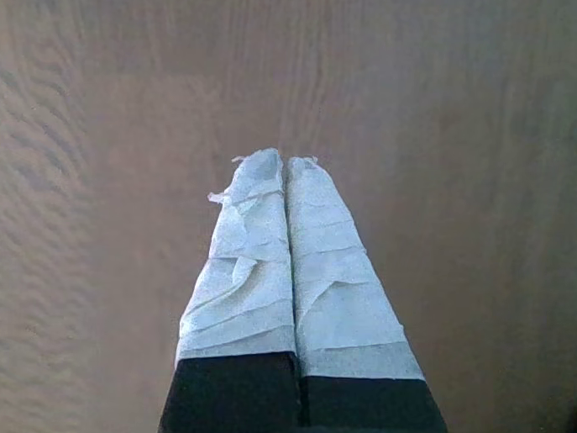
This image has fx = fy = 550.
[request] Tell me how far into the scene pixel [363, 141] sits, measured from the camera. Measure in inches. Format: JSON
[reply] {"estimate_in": 21.3}
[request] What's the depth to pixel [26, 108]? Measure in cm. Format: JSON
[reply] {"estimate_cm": 51.3}
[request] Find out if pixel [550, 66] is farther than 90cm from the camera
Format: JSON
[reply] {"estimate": false}
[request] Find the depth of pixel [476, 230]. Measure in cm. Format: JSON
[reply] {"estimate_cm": 56.4}
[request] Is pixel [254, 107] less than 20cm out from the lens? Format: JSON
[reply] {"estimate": false}
